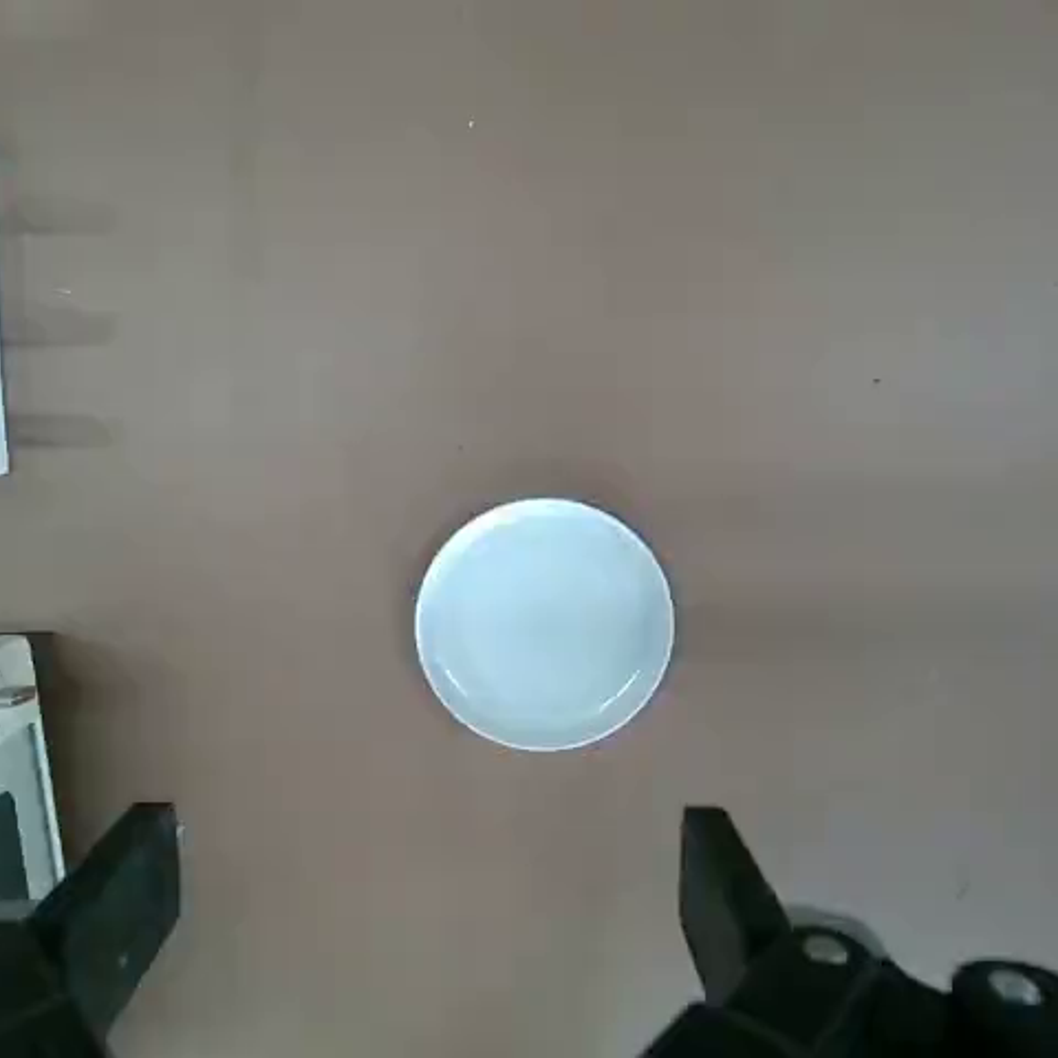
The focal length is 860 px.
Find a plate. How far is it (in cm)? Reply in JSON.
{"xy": [543, 622], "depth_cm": 62.2}
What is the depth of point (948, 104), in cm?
57.4
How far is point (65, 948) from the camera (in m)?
0.106
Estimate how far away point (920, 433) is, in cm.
60.5
